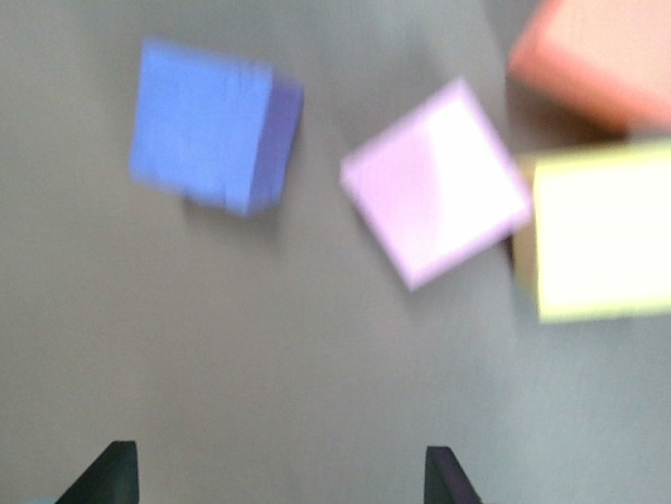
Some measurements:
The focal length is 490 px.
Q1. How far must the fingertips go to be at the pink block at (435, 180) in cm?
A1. 12.9cm.

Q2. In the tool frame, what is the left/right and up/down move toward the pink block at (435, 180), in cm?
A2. Right by 6.1cm / up by 10.2cm.

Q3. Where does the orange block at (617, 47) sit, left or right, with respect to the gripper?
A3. Right.

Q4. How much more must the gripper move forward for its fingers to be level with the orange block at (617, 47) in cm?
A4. 3.1cm.

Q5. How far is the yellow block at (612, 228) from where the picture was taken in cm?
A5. 20.0cm.

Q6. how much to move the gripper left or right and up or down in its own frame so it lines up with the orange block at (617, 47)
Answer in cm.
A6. Right by 12.5cm / up by 15.0cm.

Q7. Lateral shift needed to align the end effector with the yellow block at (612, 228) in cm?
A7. Right by 13.4cm.

